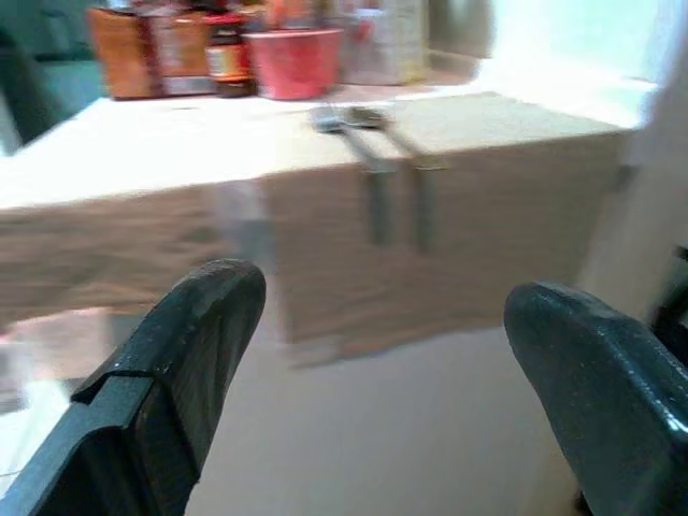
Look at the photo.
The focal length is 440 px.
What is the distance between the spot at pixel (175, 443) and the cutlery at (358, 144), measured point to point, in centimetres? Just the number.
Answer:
35.0
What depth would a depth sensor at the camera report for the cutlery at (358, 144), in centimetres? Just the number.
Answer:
39.1
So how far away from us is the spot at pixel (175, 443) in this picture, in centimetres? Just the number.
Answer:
6.7
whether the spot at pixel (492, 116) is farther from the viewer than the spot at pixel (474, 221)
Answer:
yes
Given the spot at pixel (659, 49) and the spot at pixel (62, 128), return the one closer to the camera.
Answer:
spot at pixel (659, 49)
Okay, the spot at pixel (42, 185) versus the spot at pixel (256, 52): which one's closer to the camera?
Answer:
spot at pixel (42, 185)
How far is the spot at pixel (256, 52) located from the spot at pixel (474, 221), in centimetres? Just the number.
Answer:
38.7
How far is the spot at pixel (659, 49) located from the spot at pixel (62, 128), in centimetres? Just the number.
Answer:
63.4
